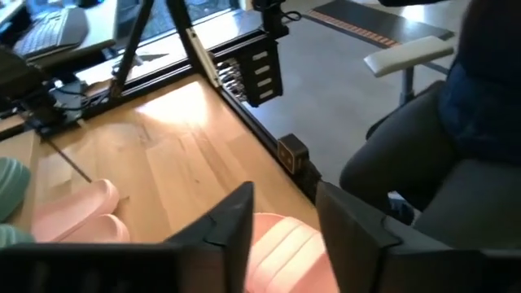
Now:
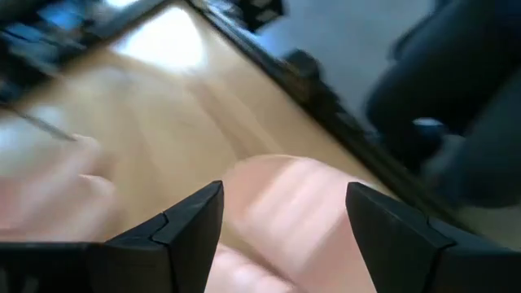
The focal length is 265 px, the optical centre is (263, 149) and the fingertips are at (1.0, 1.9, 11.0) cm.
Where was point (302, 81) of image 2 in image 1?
[292, 159]
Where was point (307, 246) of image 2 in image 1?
[288, 283]
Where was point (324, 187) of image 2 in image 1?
[303, 240]
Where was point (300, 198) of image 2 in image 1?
[284, 247]
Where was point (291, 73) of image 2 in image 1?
[284, 150]
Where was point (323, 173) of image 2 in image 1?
[302, 229]
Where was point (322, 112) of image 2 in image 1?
[305, 183]
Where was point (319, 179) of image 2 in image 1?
[299, 234]
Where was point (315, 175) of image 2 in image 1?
[296, 230]
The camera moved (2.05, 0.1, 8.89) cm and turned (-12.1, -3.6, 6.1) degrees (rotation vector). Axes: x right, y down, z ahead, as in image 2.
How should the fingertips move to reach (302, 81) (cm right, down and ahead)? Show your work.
In image 1: (292, 159)
Lens distortion: small
Without the rotation = (292, 159) rotated by (12.1, 3.6, -6.1) degrees = (308, 98)
Disparity in y = 98 - 81 = 17 px
Pixels from centre = 98 - 149 = -51 px
Depth = (focal length * move down - pixels from centre * move ahead) / disparity = (265 * 0.1 - (-51) * 8.89) / 17 = (26.5 - (-453.39)) / 17 = 479.89 / 17 = 28.2 cm
Right of the camera = (x - centre x) * depth / focal length = (302 - 263) * 28.2 / 265 = 4.2 cm
Down from the camera = (y - centre y) * depth / focal length = (81 - 149) * 28.2 / 265 = -7.2 cm
Offset = (right, down, depth) - fingertips = (4.2, -7.2, 28.2) - (1.0, 1.9, 11.0) = (3.2, -9.1, 17.2) cm
Would the fingertips close on that exact spot? no
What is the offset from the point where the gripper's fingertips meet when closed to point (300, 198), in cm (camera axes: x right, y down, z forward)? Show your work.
In image 1: (284, 247)
Lens distortion: small, but there's too little parallax to triangulate reliably
Depth by eye: about 22.9 cm
Right of the camera = (x - centre x) * depth / focal length = (300 - 263) * 22.9 / 265 = 3.2 cm
Down from the camera = (y - centre y) * depth / focal length = (198 - 149) * 22.9 / 265 = 4.2 cm
Offset = (right, down, depth) - fingertips = (3.2, 4.2, 22.9) - (1.0, 1.9, 11.0) = (2.2, 2.3, 11.9) cm
Would the fingertips close on that exact spot? no
